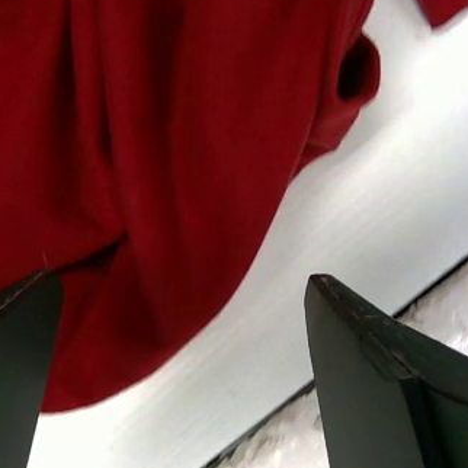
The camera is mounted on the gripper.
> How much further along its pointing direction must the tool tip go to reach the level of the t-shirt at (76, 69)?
Roughly 6.0 cm ahead of the tips.
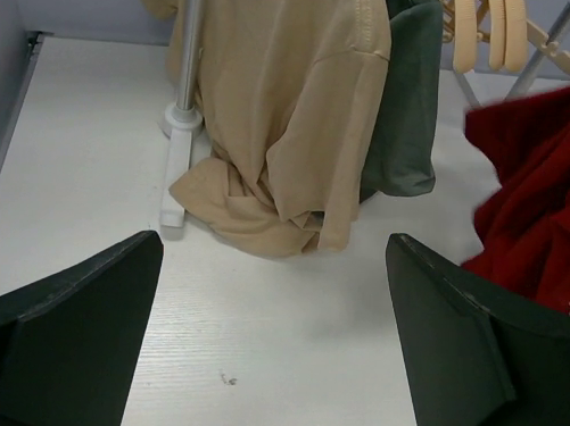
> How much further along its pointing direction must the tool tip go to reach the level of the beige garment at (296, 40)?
Roughly 26.3 cm ahead of the tips.
